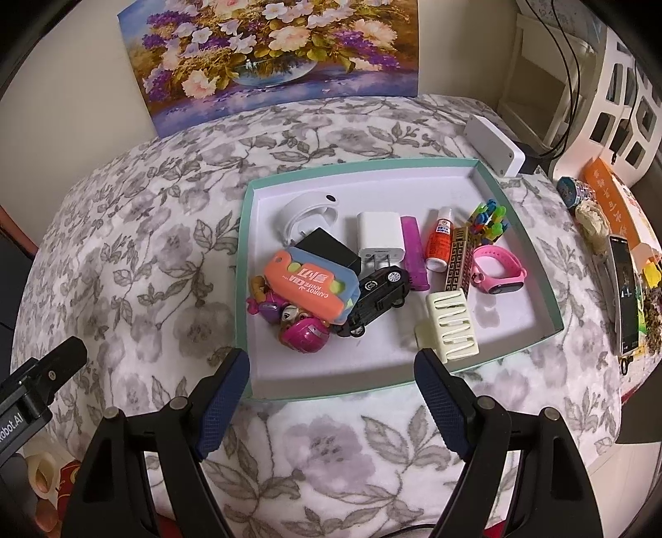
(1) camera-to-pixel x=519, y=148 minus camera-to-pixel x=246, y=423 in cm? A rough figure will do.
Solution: 7cm
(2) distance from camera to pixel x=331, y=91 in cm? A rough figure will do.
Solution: 39cm
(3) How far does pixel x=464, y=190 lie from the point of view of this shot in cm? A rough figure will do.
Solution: 27cm
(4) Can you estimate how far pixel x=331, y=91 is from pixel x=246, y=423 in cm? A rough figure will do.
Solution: 54cm
